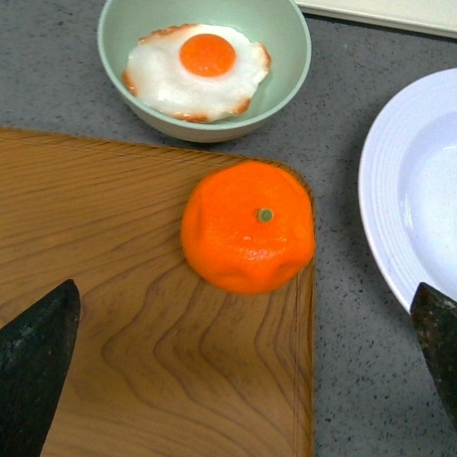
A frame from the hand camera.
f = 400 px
[request] distance camera the plate at x=440, y=174
Report lengths in centimeters.
[reply] Roughly 28.4 centimetres.
[request] For alignment with the plate at x=440, y=174, is a rightward move of the end effector required? Answer yes or no.
[reply] Yes.
